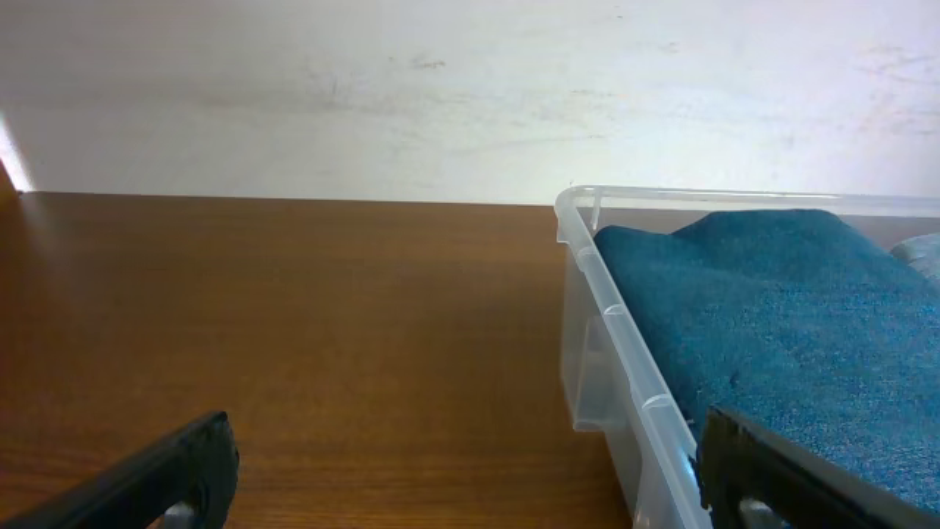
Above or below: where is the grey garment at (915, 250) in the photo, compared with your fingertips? Above.
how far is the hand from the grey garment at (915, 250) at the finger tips 15 inches.
